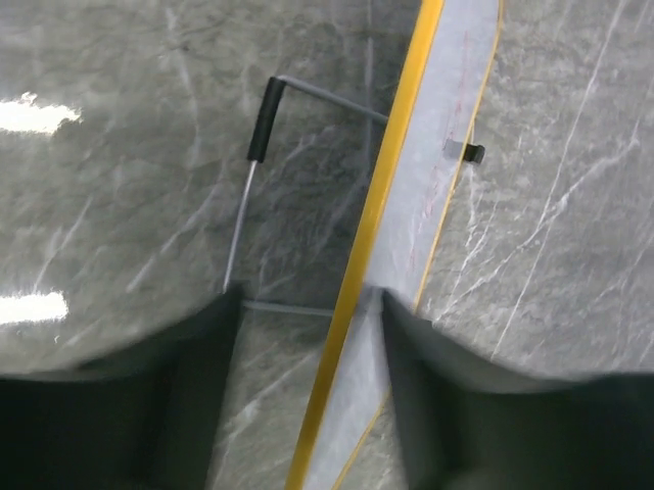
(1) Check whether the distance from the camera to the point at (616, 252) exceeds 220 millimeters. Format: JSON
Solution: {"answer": true}
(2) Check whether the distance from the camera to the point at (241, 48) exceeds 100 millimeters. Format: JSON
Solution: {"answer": true}
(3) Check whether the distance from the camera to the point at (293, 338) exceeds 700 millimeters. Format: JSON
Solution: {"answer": false}
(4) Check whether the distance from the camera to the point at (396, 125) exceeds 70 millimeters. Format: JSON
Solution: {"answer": true}
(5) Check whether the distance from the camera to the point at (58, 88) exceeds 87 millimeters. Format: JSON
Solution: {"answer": true}
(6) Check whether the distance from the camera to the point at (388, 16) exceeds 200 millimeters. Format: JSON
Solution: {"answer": true}
